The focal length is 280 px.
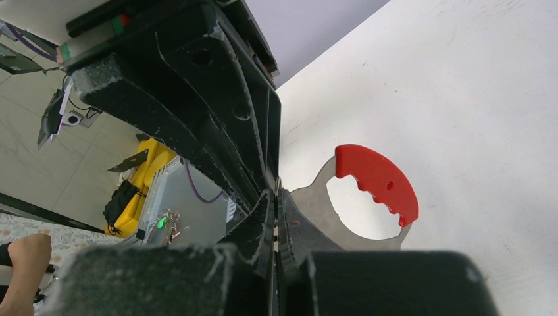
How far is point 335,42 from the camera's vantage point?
775mm

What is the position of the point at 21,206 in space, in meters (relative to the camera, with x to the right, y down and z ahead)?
(-2.018, 0.359, 2.200)

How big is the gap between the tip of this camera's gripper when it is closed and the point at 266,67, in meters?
0.077

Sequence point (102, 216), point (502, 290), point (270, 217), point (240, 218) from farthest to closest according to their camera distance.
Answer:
point (102, 216) → point (240, 218) → point (502, 290) → point (270, 217)

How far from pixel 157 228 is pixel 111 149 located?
2.634m

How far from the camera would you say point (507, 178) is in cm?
31.2

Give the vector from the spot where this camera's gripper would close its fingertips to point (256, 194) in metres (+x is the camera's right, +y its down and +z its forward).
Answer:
(-0.011, 0.001, 0.008)

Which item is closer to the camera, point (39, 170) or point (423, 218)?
point (423, 218)

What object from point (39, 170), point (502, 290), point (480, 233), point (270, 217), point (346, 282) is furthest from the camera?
point (39, 170)

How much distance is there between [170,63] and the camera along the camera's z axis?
10.2 centimetres

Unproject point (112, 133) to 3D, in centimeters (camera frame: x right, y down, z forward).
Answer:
(-182.0, -29.6, 307.1)

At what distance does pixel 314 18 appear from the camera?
0.730 m

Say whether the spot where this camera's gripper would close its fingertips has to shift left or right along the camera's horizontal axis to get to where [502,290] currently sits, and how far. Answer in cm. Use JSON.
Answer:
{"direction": "right", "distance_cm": 21.2}

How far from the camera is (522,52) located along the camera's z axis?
14.89 inches

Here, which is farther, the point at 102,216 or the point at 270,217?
the point at 102,216

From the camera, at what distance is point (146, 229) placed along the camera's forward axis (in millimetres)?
888

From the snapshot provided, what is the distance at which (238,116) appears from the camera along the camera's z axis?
0.429 feet

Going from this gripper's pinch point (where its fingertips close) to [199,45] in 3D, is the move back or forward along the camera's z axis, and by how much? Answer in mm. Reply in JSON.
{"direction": "back", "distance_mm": 50}

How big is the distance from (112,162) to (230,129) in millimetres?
3305

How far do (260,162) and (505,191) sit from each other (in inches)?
11.95

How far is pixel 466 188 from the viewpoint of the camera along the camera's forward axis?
335mm

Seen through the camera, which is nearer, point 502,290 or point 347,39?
point 502,290

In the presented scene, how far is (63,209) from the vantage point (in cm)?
241.7

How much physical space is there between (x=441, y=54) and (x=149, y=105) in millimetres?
505

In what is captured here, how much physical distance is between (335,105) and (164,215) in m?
0.585

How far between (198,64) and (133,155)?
3.208 m

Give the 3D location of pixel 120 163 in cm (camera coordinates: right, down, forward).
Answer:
(-162.7, 3.2, 288.4)
